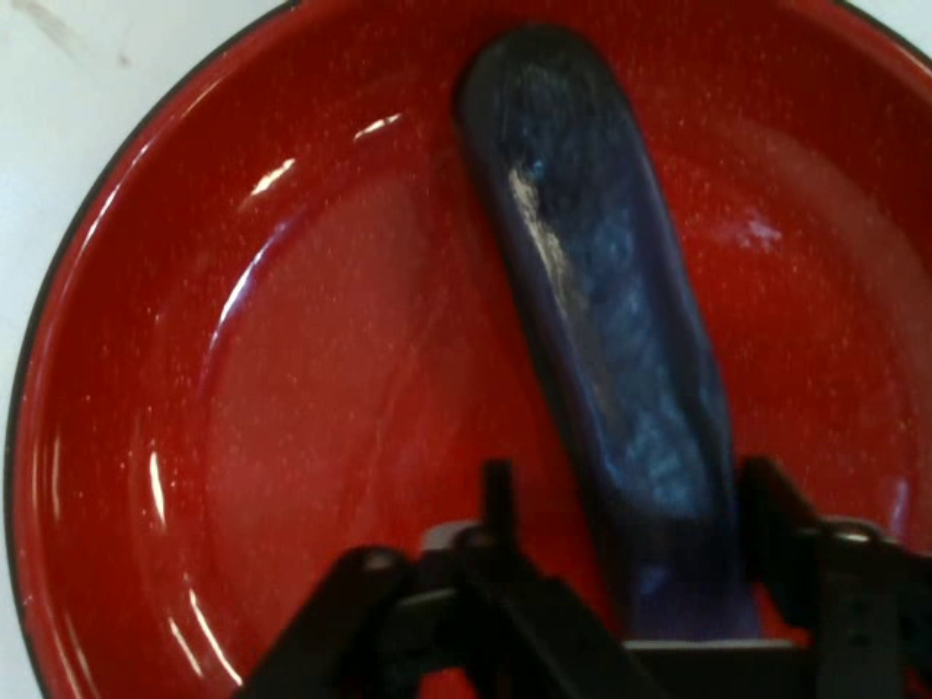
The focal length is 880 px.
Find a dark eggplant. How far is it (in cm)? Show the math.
Location: (612, 337)
Endpoints: (536, 365), (698, 311)
Span in pixels = √((698 − 536)² + (365 − 311)²) = 171 px
Actual span ≈ 3.9 cm
Depth = focal length × actual span / span in pixels = 880 × 3.9 / 171 = 20.1 cm
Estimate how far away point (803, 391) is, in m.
0.223
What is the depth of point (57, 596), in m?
0.197
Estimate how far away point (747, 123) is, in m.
0.234
